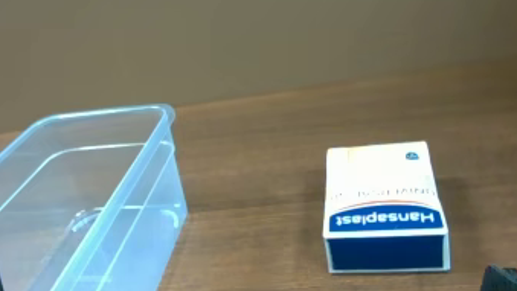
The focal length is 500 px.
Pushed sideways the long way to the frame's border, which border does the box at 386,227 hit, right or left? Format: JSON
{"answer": "left"}

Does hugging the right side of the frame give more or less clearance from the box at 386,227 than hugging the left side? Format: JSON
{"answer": "less"}

